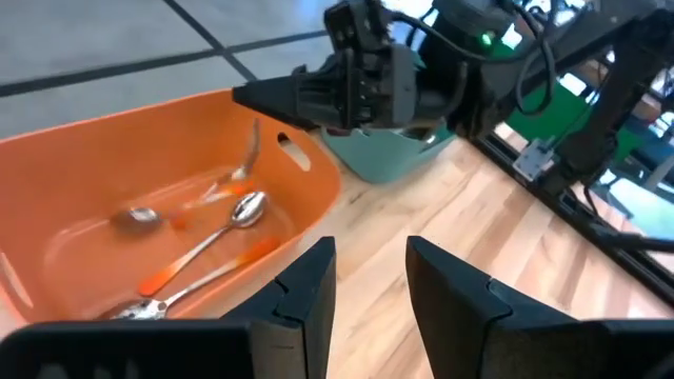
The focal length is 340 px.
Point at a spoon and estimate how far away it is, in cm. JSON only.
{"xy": [249, 208], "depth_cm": 41.3}
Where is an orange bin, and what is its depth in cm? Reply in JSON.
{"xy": [143, 157], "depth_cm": 35.4}
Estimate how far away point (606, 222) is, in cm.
68.2
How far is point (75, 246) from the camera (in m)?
0.334
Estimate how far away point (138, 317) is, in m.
0.298
